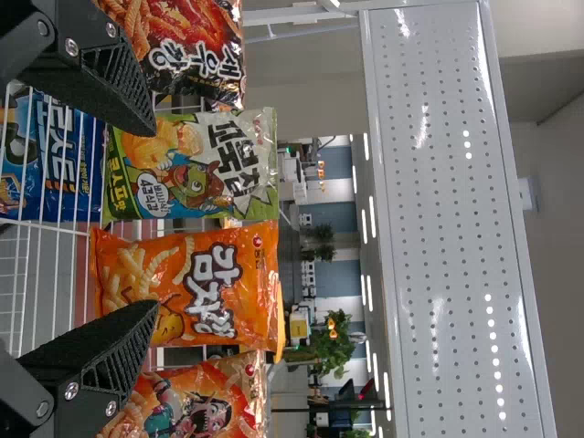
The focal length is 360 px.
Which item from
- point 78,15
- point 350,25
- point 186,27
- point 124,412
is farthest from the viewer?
point 350,25

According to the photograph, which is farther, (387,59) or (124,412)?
(387,59)

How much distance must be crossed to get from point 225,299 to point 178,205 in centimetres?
13.1

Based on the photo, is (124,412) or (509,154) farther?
(509,154)

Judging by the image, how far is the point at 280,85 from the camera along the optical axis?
70.78 inches

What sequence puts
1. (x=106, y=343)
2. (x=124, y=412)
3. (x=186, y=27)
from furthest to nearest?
(x=186, y=27) > (x=124, y=412) > (x=106, y=343)

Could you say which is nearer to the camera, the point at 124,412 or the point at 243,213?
the point at 124,412

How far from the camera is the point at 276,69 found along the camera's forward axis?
174.9cm

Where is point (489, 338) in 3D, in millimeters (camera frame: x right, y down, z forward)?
(251, 152, 451)

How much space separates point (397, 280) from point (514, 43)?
1659mm

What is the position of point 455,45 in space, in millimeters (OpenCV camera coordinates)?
(239, -256, 518)

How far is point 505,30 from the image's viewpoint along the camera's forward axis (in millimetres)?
1597

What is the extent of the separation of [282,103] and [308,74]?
0.925 ft

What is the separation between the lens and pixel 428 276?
0.471m

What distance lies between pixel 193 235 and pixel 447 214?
33.4 centimetres

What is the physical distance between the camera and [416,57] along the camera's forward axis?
0.519 meters

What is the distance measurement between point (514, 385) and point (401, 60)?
46.1cm

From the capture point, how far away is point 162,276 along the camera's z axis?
0.420 m

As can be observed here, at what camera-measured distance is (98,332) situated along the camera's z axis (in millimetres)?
133

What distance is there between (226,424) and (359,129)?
2132mm

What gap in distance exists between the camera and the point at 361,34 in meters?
0.532

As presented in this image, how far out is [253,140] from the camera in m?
0.499

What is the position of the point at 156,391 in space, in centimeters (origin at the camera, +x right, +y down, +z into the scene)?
(-15.4, 19.8, 41.0)
